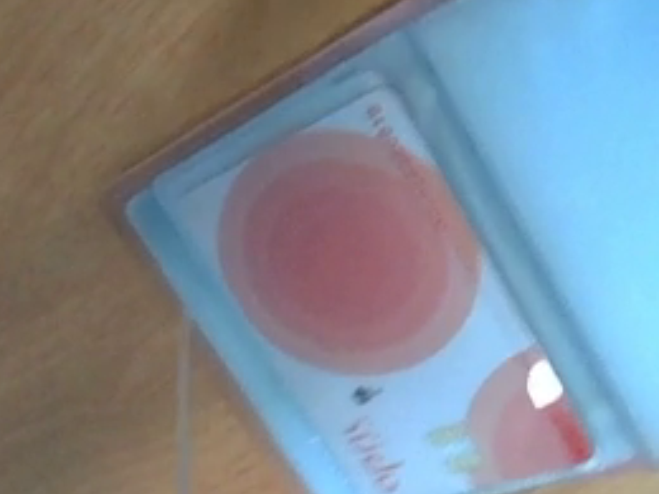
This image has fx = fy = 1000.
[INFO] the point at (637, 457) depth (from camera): 20.1 centimetres
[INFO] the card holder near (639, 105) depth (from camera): 17.0 centimetres
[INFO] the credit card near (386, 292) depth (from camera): 20.3 centimetres
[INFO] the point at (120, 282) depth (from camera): 24.3 centimetres
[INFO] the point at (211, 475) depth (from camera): 26.0 centimetres
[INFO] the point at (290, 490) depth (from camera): 25.2 centimetres
